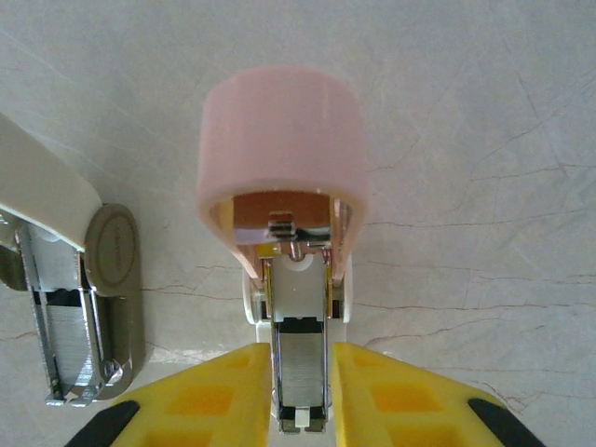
[INFO] viewer distance to the point at <52, 397>: 10.4 centimeters
[INFO] the point at <50, 277> to the pink stapler at <279, 121> straight line: 8.8 centimeters
[INFO] farthest of the pink stapler at <279, 121> and the point at <116, 196>: the point at <116, 196>
[INFO] nearest to cam (the point at <238, 396>|the point at <133, 302>): the point at <238, 396>
[INFO] direct distance the point at <238, 396>–the point at <85, 333>: 6.1 centimeters
[INFO] measured depth of the point at <50, 277>: 9.6 centimeters
[INFO] distance from camera to the point at <85, 333>: 10.2 centimeters
[INFO] 3D dist the point at <116, 196> to the point at <52, 397>: 6.1 centimeters
